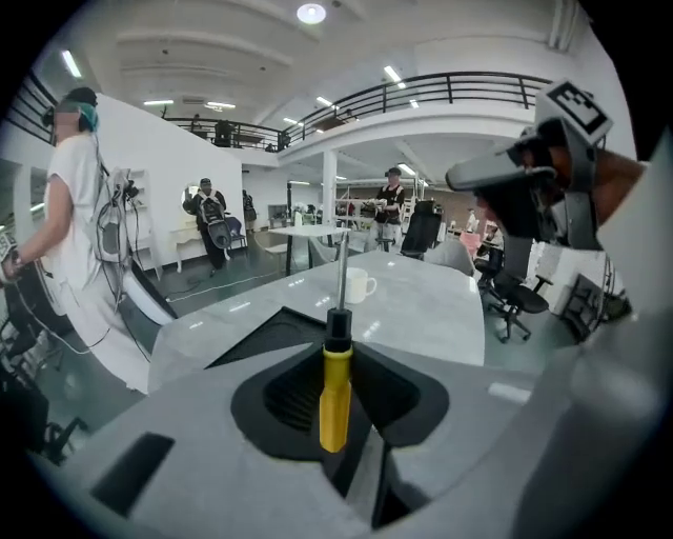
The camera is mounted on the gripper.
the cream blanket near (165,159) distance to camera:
not in frame
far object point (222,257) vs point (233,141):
point (233,141)
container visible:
true
